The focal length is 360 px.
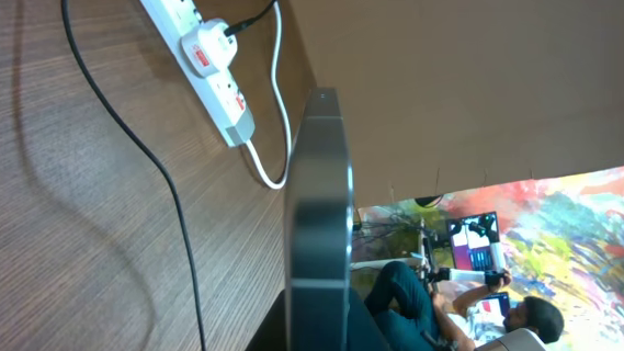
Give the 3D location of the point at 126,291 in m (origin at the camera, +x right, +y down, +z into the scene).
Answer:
(-0.158, 0.099, 0.302)

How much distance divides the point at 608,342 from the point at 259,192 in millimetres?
3528

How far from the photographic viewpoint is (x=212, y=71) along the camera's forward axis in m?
0.394

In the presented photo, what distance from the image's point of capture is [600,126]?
2.510 feet

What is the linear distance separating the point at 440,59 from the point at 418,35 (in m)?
0.072

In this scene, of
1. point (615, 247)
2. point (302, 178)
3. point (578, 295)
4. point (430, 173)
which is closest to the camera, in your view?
point (302, 178)

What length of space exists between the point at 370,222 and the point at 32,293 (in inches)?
99.10

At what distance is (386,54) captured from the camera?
0.794 m

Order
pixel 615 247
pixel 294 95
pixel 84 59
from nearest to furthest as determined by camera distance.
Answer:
pixel 84 59 → pixel 294 95 → pixel 615 247

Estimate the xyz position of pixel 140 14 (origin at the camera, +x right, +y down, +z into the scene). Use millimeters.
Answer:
(-176, -165, 369)

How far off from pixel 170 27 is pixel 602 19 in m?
0.790

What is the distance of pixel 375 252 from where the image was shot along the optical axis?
263.8cm

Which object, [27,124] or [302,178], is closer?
[302,178]

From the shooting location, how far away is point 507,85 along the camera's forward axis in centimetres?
77.0

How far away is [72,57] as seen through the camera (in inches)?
11.51

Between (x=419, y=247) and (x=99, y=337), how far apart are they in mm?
2356

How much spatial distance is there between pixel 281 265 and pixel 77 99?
0.364 meters

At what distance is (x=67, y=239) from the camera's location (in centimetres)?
26.4

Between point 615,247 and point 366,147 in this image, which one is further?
point 615,247

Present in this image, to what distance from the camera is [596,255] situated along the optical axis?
2.522 m

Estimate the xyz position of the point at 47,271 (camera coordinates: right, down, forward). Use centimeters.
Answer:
(-18.5, 6.7, 24.8)

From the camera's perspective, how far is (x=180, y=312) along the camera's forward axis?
0.353 m

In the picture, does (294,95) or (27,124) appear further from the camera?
(294,95)
